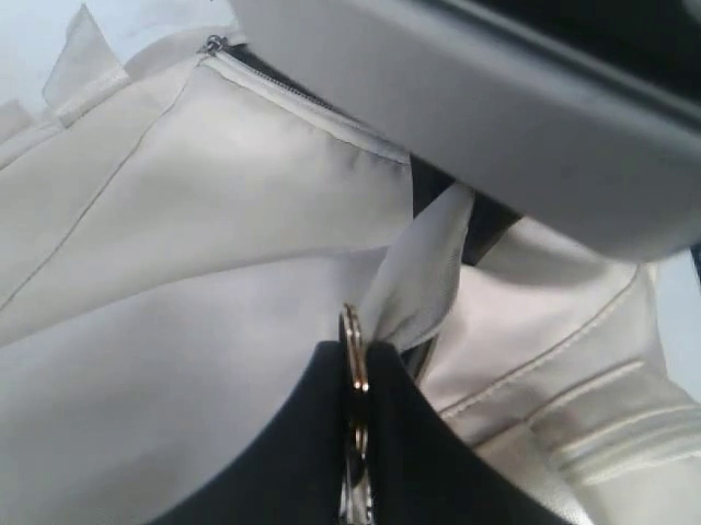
Query: Quick one: depth of the spot at (688,447)?
Options: 10.3 centimetres | 16.1 centimetres
Result: 16.1 centimetres
Query: Quick one: depth of the spot at (75,371)?
Options: 4.1 centimetres | 1.9 centimetres | 8.9 centimetres | 19.5 centimetres
Result: 19.5 centimetres
Query: Quick one: depth of the spot at (650,333)?
Options: 8.8 centimetres | 18.6 centimetres
Result: 18.6 centimetres
Query: Quick one: depth of the spot at (213,245)?
Options: 22.2 centimetres | 91.9 centimetres | 187.0 centimetres | 45.2 centimetres
Result: 22.2 centimetres
Query: Quick one: depth of the spot at (161,245)?
Options: 22.7 centimetres | 49.0 centimetres
Result: 22.7 centimetres
